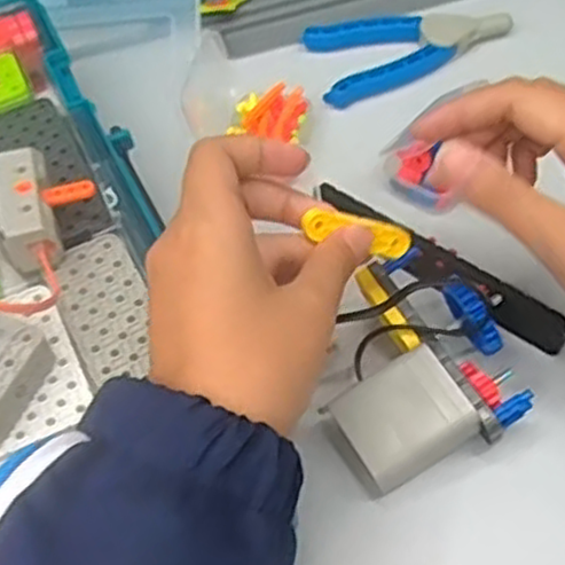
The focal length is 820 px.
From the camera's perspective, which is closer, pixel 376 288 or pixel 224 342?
pixel 224 342

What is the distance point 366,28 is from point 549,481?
0.32m

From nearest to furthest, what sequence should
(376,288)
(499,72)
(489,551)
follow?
(489,551) → (376,288) → (499,72)

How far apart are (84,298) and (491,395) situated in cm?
18.2

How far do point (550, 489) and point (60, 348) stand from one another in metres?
0.22

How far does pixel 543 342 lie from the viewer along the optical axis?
37.6 cm

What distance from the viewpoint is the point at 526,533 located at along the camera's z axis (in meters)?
0.33

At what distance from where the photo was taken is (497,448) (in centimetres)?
35.1

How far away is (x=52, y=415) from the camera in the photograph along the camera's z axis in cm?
33.3

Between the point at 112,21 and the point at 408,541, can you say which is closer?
the point at 408,541

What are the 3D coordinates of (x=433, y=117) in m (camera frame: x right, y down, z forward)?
(0.061, -0.065, 0.331)

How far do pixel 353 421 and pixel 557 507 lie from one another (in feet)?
0.32

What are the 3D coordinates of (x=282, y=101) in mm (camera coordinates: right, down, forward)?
(1, -105, 491)

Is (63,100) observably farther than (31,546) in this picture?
Yes

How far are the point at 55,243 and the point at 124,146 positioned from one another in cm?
9.8

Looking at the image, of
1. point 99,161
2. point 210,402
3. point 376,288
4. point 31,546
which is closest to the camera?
point 31,546

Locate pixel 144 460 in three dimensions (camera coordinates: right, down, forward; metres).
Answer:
(-0.042, 0.055, 0.250)

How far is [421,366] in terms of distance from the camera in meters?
0.34

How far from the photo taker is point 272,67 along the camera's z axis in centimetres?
54.1

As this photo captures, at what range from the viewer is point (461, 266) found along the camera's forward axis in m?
0.39

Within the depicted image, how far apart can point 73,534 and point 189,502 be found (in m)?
0.03

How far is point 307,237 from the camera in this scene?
336 millimetres

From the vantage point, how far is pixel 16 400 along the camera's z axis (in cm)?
32.8
